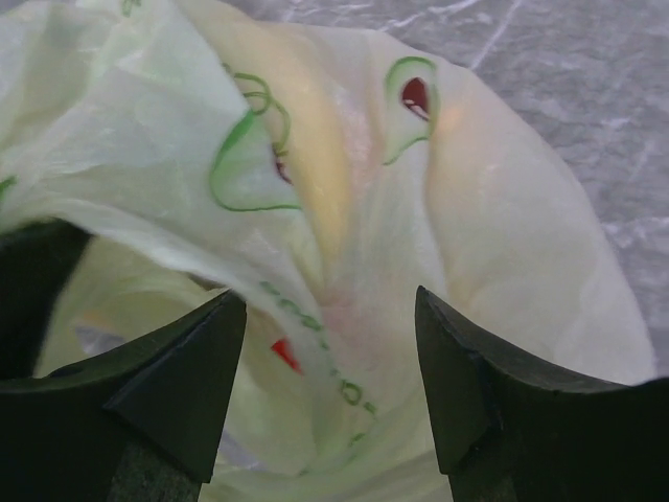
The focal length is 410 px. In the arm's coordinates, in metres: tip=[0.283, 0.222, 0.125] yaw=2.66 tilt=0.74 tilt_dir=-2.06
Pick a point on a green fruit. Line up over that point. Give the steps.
Green fruit: pixel (249, 180)
Where the gripper would land: (335, 254)
Gap right in the picture: about -0.028 m
Gap up in the picture: about 0.043 m
Picture right, in the arm's axes = (cos(yaw), sin(yaw)) = (cos(2.66), sin(2.66)) = (-0.886, 0.463)
Picture up, in the arm's axes = (-sin(yaw), cos(yaw)) = (-0.463, -0.886)
Move = gap right * picture right + gap up * picture up = -0.028 * (-0.886, 0.463) + 0.043 * (-0.463, -0.886) = (0.005, -0.051) m
New position = tip + move = (0.283, 0.222) + (0.005, -0.051) = (0.288, 0.171) m
Length of the move = sqrt(0.005^2 + (-0.051)^2) = 0.051 m
Lined up to begin with (within 0.02 m)? 0.051 >= 0.02, so no
